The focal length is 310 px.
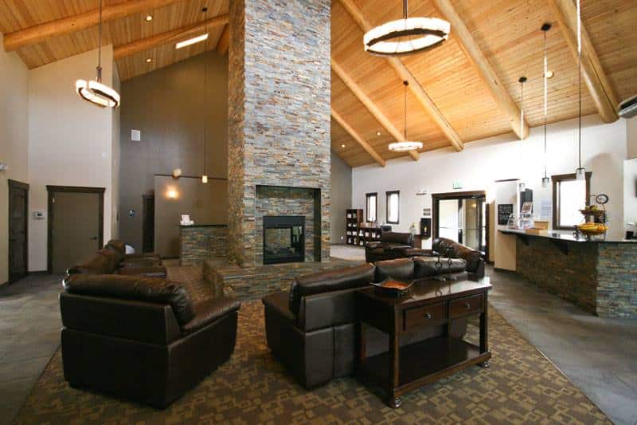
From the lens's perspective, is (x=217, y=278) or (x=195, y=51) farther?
(x=195, y=51)

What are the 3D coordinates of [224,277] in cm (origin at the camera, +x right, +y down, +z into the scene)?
(-155, 107, 520)

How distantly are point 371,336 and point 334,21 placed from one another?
7679 millimetres

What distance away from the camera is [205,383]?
8.54 ft

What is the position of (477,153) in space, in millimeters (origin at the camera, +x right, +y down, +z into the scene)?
(4519, -1676, 8945)

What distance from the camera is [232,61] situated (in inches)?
263

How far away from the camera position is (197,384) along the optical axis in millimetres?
2564

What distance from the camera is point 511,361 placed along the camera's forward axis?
2.99 m

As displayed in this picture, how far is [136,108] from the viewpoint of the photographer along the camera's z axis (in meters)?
9.67

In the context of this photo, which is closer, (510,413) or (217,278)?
(510,413)

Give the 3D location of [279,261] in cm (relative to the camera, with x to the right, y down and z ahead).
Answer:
(-79, 99, 629)

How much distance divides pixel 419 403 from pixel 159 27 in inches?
355

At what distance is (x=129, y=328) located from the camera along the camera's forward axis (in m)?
2.27

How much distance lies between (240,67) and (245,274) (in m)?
3.94

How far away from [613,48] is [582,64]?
1.49ft

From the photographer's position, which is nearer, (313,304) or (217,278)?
(313,304)

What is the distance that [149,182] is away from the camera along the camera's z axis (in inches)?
390

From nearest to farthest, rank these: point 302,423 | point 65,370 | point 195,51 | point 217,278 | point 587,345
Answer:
point 302,423 → point 65,370 → point 587,345 → point 217,278 → point 195,51

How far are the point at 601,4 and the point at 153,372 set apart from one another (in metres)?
7.59

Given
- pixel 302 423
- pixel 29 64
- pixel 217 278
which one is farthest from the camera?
pixel 29 64

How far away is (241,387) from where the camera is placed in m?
2.54

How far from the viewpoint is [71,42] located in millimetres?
6496

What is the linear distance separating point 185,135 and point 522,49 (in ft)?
30.8
